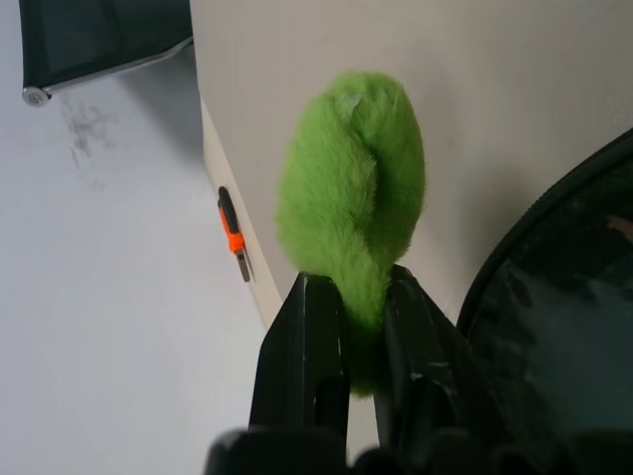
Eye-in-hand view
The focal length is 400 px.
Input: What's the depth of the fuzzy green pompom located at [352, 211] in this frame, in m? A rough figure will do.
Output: Maybe 0.08 m.
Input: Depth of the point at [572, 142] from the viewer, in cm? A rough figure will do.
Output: That's 11 cm.
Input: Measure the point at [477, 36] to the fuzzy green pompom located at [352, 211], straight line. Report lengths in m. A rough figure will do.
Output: Around 0.09 m, point to point.
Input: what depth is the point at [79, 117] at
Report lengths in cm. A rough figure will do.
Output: Close to 85 cm.
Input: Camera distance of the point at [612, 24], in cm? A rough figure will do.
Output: Close to 10 cm.
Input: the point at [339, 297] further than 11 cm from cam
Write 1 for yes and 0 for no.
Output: 0
